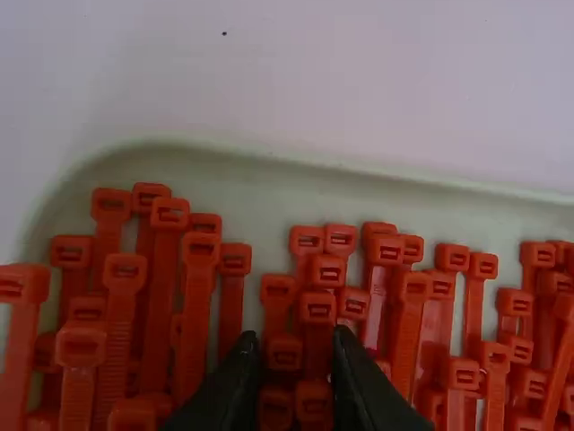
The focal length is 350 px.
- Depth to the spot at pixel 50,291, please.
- about 84mm
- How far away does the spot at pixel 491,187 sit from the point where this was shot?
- about 111mm
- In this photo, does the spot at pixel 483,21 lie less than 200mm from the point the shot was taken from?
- yes
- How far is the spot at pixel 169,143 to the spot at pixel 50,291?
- about 46mm
